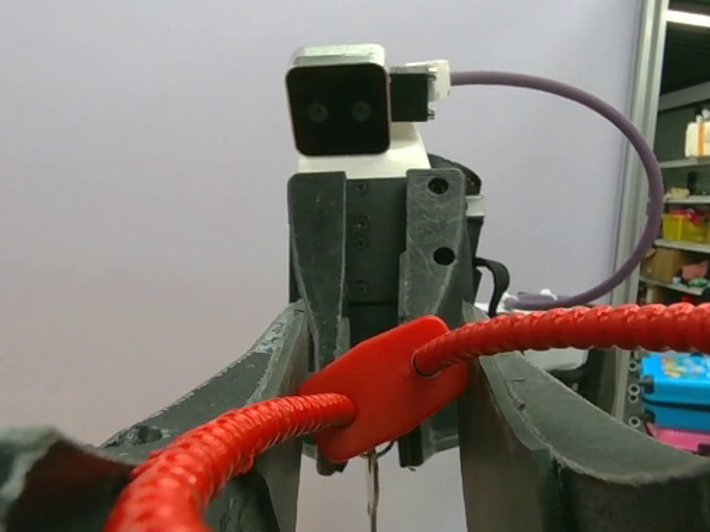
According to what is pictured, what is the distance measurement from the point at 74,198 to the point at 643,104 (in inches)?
28.26

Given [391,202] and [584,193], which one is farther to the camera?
[584,193]

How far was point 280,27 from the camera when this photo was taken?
2.391 ft

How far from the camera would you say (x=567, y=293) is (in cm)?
78.9

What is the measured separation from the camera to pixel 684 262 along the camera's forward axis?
5.133m

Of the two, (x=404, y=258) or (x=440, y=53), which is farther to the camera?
(x=440, y=53)

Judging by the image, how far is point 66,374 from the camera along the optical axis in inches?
30.11

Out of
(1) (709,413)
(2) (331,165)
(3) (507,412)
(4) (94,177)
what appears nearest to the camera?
(3) (507,412)

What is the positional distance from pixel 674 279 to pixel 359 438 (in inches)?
228.56

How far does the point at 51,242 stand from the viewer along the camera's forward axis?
0.744 m

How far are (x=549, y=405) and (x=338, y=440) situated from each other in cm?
4.1

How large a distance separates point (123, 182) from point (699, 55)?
202.24 inches

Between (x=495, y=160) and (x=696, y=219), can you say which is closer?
(x=495, y=160)

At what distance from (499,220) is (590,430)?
2.354 feet

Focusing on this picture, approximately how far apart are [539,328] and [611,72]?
2.581 feet

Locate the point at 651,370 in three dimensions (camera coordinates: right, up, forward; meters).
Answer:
(1.326, -0.467, 2.632)

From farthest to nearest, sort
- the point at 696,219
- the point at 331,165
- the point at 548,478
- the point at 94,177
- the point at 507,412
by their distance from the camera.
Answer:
the point at 696,219 → the point at 94,177 → the point at 331,165 → the point at 507,412 → the point at 548,478

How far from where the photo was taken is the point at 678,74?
4.973 metres

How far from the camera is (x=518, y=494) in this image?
0.073 m

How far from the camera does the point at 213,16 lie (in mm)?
722

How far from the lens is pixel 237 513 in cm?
7.0

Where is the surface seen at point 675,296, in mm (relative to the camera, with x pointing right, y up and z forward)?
(2859, -271, 5218)

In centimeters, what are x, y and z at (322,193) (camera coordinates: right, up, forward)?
(-1.2, 2.7, 22.7)
